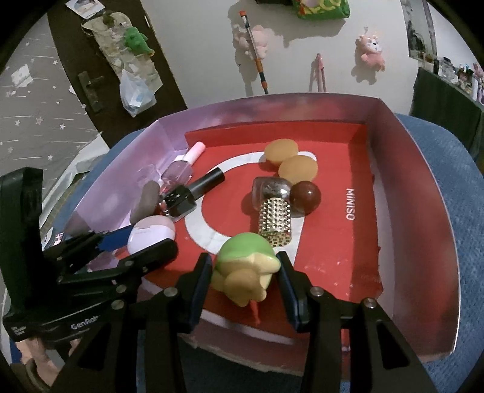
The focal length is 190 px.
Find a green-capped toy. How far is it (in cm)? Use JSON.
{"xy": [247, 261], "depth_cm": 9.9}
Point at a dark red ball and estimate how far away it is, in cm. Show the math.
Position in the image: (305, 197)
Edge pixels: (301, 213), (308, 181)
Size in pixels = sqrt((308 - 301)^2 + (213 - 181)^2) = 33 px
True size: about 2.6 cm
Depth = focal length * true size / size in pixels = 190 * 2.6 / 33 = 15.0 cm
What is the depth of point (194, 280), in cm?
8.7
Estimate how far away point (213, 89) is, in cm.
118.3
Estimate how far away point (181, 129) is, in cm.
26.2
